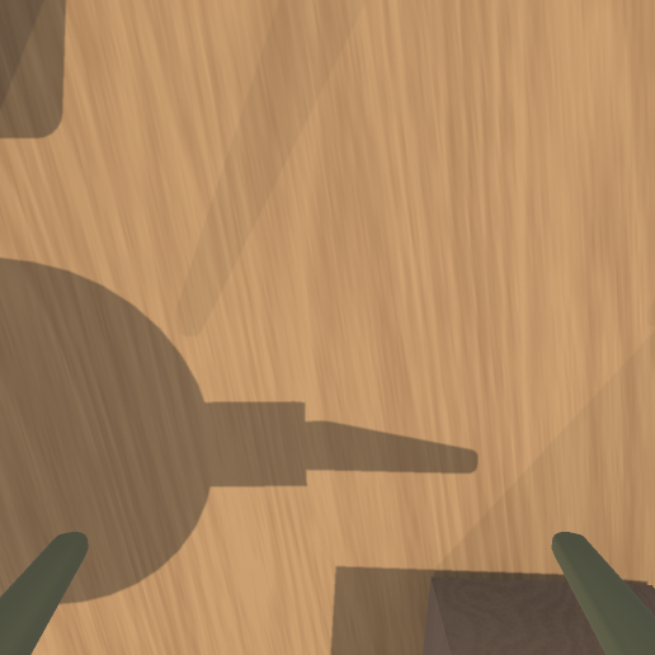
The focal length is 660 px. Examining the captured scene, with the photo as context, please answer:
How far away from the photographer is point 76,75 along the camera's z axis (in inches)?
5.08

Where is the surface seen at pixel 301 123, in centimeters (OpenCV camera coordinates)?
(-0.5, -4.1, 13.2)

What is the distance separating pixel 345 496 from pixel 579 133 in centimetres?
9.4

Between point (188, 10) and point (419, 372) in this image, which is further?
point (419, 372)

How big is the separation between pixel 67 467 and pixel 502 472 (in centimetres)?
10.2

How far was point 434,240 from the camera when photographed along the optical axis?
13.9 cm

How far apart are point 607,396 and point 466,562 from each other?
5.2 cm

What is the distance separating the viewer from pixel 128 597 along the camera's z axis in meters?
0.16

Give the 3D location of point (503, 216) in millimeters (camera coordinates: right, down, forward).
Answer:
(37, -23, 138)

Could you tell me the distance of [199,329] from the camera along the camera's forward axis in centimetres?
14.3

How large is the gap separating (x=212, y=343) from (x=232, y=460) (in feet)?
0.09

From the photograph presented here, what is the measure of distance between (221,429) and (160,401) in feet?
0.05

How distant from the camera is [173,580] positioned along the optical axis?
16.1cm

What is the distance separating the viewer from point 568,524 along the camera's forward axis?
0.16 metres

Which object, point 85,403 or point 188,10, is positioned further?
point 85,403

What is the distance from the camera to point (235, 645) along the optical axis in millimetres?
166

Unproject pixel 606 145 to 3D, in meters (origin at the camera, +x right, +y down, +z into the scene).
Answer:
(0.056, -0.037, 0.134)

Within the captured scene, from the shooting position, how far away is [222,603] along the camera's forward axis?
0.16 metres

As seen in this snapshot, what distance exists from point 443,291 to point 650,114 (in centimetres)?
5.3

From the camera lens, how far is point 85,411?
14.8cm
